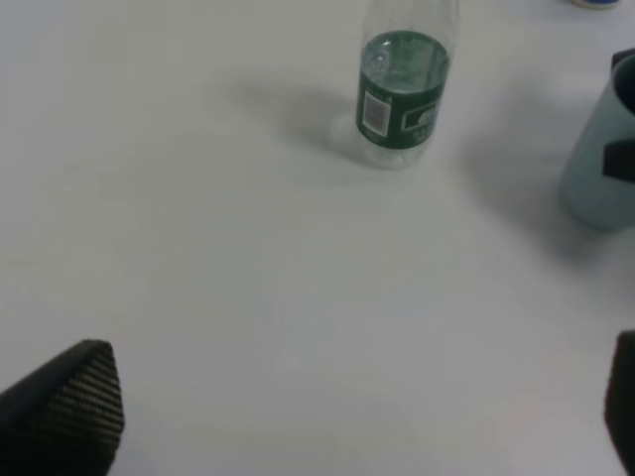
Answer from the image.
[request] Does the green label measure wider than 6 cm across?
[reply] No
